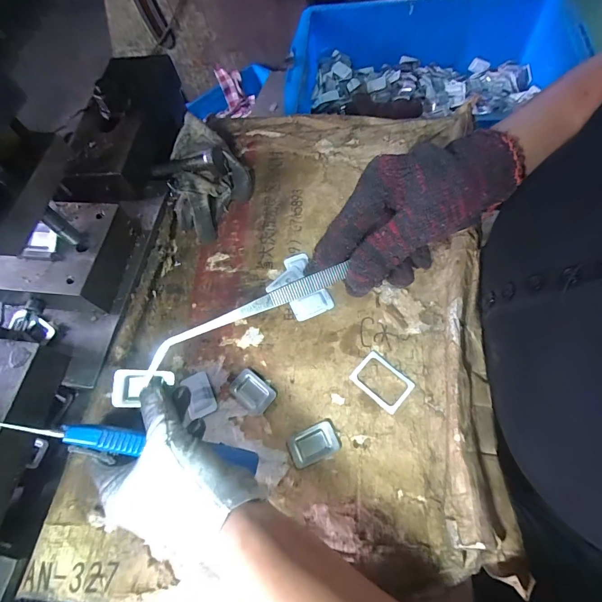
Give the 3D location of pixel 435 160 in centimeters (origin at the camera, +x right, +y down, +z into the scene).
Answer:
(9.3, -9.7, 24.6)

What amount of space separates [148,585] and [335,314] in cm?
26.3

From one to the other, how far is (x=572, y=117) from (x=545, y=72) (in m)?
0.634

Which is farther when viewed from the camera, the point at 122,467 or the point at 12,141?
the point at 12,141

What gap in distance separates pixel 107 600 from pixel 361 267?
0.308 m

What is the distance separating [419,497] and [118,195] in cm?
42.0

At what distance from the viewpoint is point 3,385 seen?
0.284 m

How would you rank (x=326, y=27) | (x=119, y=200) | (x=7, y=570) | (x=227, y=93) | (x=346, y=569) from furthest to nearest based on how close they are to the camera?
(x=227, y=93), (x=326, y=27), (x=119, y=200), (x=7, y=570), (x=346, y=569)

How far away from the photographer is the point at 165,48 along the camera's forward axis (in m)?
1.441

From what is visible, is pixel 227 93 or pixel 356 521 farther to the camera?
pixel 227 93

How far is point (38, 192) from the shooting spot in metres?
0.279

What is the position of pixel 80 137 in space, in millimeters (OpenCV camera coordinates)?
(-247, -183, 398)

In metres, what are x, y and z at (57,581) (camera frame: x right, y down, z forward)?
(-0.181, 0.209, 0.265)

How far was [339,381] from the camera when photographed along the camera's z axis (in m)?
0.322

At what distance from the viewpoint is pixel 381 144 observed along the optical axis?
421mm

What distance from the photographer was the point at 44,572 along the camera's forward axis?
0.881ft

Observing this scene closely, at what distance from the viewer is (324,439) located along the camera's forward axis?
0.986ft

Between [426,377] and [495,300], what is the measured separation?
0.307ft

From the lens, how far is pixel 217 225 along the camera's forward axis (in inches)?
16.01

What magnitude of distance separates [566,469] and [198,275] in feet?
1.120

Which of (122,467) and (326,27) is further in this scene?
(326,27)

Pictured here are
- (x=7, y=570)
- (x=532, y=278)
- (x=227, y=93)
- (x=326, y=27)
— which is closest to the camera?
(x=532, y=278)

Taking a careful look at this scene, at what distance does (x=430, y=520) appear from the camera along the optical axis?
0.868 ft
